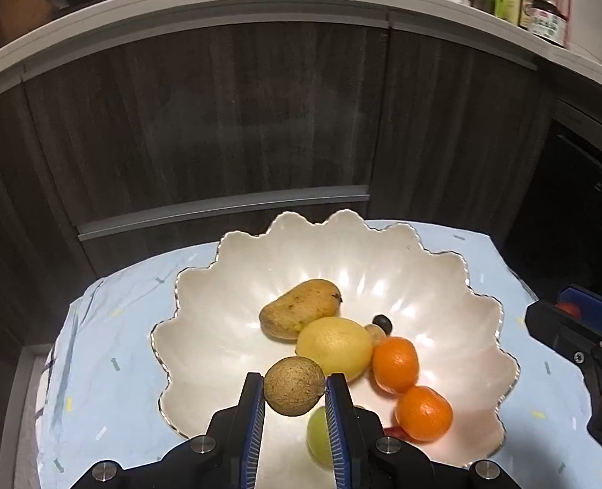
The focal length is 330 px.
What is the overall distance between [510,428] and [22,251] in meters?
0.851

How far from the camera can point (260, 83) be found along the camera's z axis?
0.467 m

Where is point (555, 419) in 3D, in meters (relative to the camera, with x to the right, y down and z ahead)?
(0.252, 0.155, 0.215)

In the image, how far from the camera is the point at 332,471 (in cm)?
19.6

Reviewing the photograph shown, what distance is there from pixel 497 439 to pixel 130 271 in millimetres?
404

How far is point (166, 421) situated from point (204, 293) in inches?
4.98

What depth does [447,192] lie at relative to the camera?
2.198 feet

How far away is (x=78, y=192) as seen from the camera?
0.491 metres

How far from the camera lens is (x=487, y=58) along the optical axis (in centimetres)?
47.7

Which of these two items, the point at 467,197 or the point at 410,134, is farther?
the point at 467,197

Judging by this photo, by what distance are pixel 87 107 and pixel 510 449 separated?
68.5cm

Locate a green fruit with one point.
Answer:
(319,433)

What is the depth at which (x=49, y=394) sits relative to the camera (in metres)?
0.221

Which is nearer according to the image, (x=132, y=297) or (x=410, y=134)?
(x=132, y=297)

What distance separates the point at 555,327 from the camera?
0.356 ft

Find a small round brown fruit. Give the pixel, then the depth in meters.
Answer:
(294, 385), 0.104 meters

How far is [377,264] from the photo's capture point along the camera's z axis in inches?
13.02

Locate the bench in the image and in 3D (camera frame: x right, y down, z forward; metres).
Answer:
[117, 364], at (-0.175, 0.107, 0.262)

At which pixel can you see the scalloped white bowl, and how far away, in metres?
[441, 302], 0.292 metres

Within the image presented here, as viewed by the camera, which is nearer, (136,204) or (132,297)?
(132,297)

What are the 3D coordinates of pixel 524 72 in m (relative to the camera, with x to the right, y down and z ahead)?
(0.450, -0.379, 0.496)

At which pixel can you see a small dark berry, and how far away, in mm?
(383, 323), 285 mm
